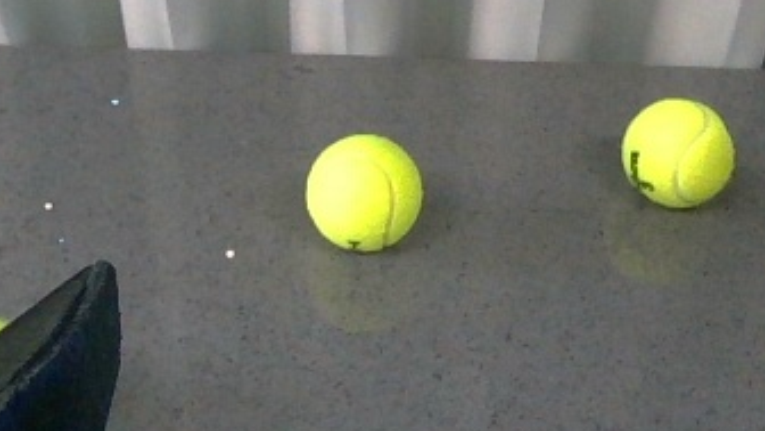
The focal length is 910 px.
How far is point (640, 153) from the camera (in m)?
0.571
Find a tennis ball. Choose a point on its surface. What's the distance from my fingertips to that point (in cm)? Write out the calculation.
Where the fingertips would meet: pixel (479, 303), depth ≈ 10.2 cm
Tennis ball: pixel (363, 190), depth ≈ 50.3 cm
Ahead = object depth − fingertip depth = 50.3 − 10.2 = 40.1 cm
Right of the fingertips ≈ -2.9 cm
Down from the fingertips ≈ 2.2 cm
Total distance = √(ahead² + right² + down²) = √(40.1² + (-2.9)² + 2.2²) = 40.3 cm
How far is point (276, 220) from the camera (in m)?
0.555
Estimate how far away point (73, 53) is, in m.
0.728
